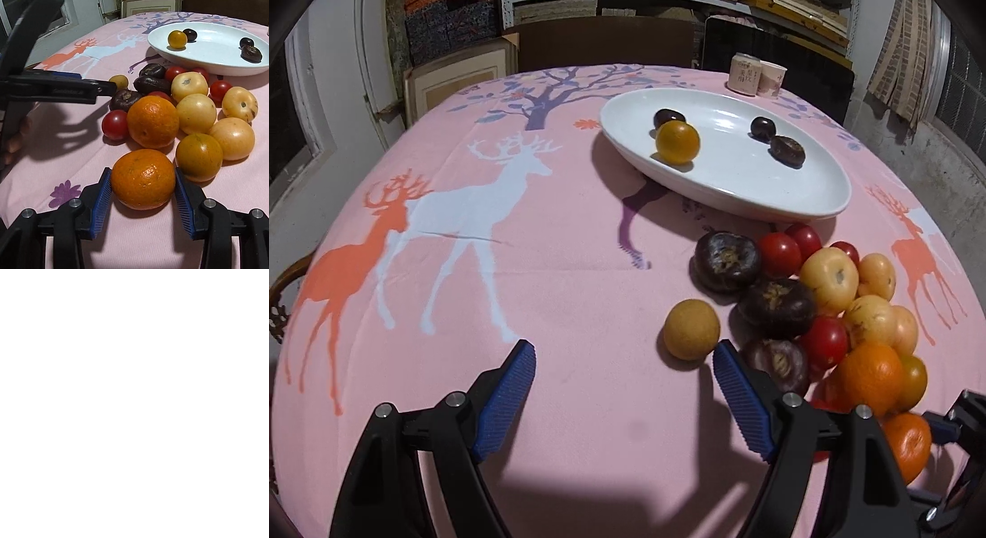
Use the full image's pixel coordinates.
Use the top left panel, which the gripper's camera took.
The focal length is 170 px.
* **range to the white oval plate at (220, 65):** 176 millimeters
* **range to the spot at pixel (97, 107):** 215 millimeters
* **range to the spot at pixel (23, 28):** 94 millimeters
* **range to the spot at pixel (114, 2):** 1320 millimeters
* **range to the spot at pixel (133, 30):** 433 millimeters
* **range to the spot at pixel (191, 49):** 276 millimeters
